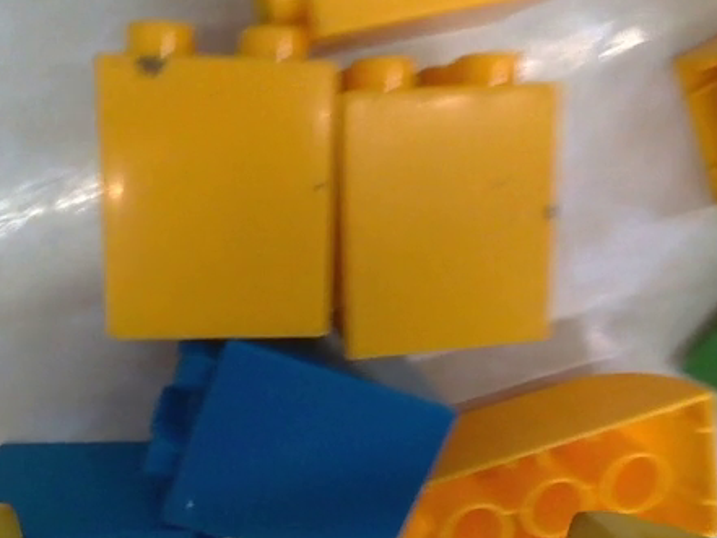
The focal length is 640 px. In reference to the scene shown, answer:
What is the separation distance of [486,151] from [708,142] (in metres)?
0.07

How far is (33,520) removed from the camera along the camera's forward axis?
0.10 meters

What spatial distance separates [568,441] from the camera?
116mm

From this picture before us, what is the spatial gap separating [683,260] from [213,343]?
102 millimetres

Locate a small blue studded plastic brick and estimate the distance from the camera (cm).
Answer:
[308, 475], 9.8 cm

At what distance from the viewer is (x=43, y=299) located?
0.11m

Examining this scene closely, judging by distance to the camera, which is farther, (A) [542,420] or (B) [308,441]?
(A) [542,420]

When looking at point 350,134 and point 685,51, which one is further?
point 685,51

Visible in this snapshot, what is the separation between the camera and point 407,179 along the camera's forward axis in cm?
9.3

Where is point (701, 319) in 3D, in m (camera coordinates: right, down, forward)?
(0.074, 0.011, 0.146)

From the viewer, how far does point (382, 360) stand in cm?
11.3

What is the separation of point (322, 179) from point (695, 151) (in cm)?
8.8

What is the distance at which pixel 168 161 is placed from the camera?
84 millimetres

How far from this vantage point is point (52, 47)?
10.6cm

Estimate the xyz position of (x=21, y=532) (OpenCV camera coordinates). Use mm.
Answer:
(-49, 38, 85)

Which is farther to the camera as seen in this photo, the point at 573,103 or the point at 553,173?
the point at 573,103

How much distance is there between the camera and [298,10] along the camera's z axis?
0.09 meters

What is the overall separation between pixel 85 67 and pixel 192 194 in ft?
0.14
